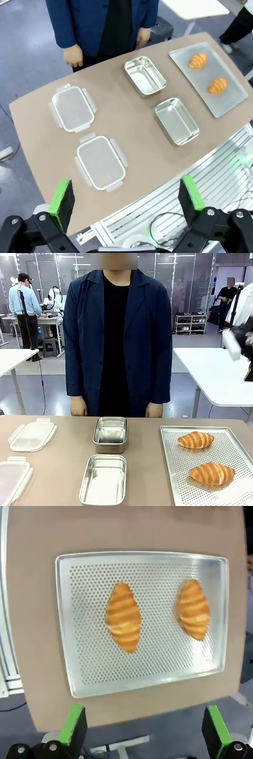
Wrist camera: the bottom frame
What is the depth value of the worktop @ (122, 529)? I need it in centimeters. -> Approximately 39.3 centimeters.
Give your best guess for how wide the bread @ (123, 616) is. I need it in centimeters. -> Approximately 7.1 centimeters.
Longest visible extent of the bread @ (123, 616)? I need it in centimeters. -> Approximately 13.9 centimeters.
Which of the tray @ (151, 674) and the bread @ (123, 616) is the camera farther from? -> The tray.
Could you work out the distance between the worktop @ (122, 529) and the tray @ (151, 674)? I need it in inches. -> Approximately 13.4 inches.
